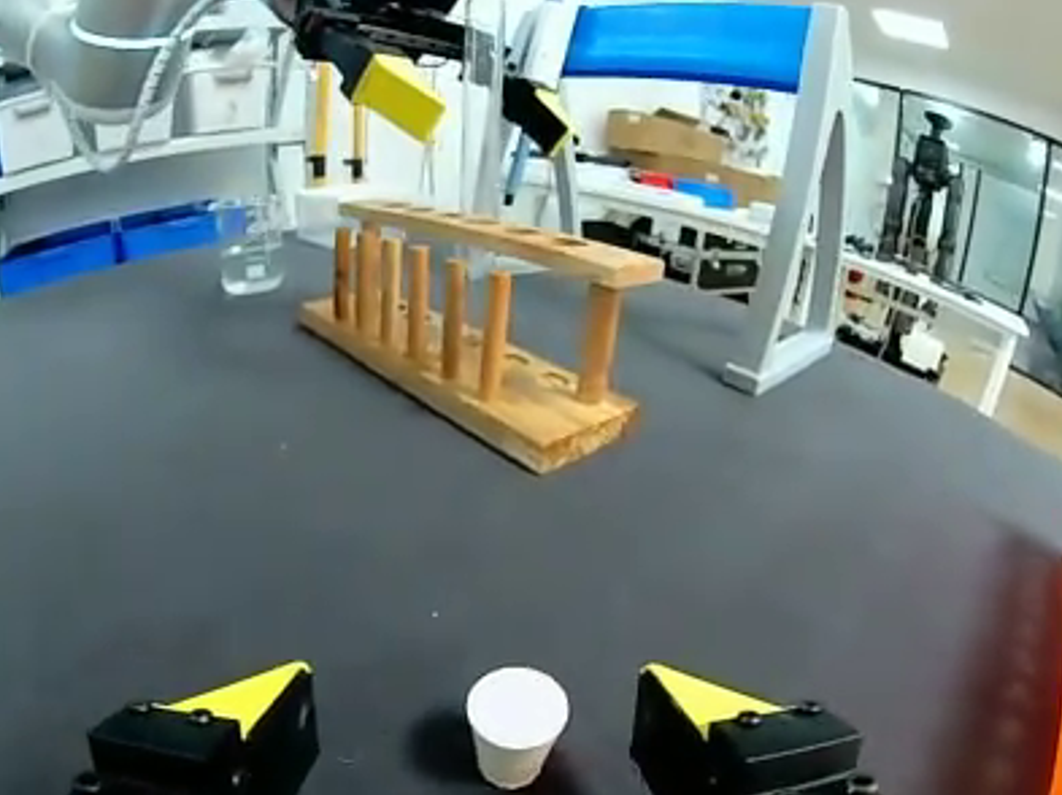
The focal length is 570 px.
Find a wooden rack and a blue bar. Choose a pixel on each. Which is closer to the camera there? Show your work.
Wooden rack: pixel (541, 412), depth ≈ 25.3 cm
Blue bar: pixel (658, 41), depth ≈ 32.4 cm
Depths: 25.3 < 32.4
Answer: wooden rack
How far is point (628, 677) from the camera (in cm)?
15.0
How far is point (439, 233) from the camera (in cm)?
28.3
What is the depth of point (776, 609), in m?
0.171
